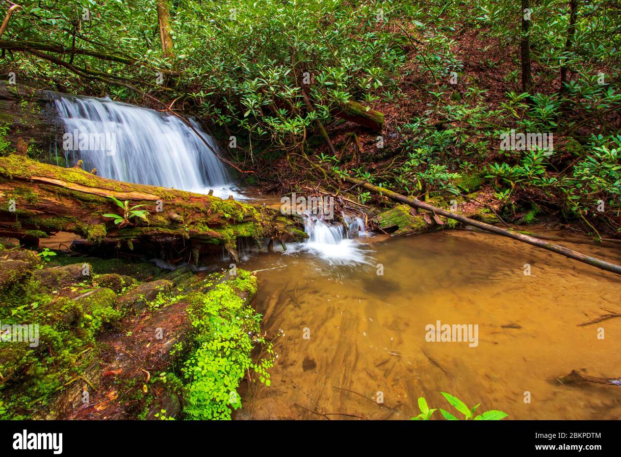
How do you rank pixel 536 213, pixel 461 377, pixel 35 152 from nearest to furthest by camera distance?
pixel 461 377, pixel 35 152, pixel 536 213

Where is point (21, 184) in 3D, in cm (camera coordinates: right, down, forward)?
(-330, -50, 283)

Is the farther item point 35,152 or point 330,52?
point 330,52

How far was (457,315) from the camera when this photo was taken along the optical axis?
11.5 ft

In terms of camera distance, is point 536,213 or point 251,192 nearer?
point 536,213

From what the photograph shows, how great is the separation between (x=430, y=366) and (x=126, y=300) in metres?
3.37

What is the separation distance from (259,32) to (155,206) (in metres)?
6.19

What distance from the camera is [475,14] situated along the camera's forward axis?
819cm

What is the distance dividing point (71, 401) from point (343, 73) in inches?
295

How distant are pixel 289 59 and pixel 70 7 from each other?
193 inches

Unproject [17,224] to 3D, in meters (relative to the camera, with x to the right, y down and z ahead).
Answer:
(-3.38, -0.05, 2.86)

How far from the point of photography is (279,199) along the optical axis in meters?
8.01

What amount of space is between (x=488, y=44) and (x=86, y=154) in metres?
14.7

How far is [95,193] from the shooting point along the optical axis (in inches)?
126

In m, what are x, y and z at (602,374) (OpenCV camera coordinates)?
(2.91, 1.46, 2.54)

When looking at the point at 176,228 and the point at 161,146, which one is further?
the point at 161,146

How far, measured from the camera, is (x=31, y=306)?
6.67ft

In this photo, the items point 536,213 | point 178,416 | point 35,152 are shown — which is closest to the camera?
point 178,416

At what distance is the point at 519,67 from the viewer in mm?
9224

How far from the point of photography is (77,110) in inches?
260

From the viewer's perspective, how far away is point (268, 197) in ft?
27.6

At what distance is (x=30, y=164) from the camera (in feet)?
9.67

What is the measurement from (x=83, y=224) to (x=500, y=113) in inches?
370
